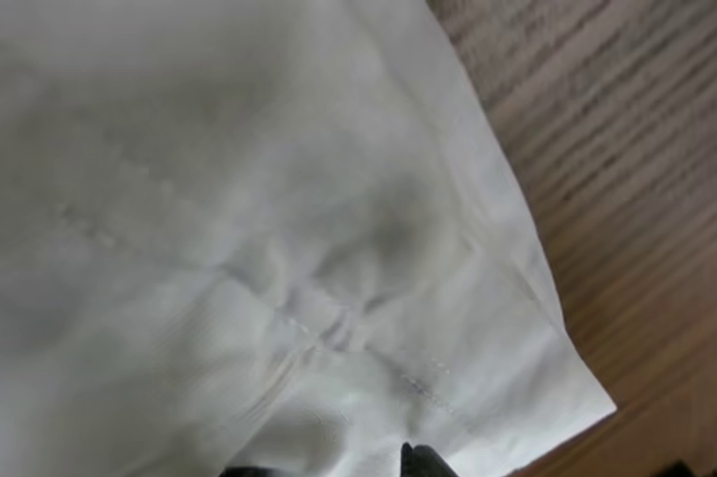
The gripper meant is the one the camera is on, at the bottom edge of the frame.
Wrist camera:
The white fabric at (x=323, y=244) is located 0.045 m from the end effector's fingertips.
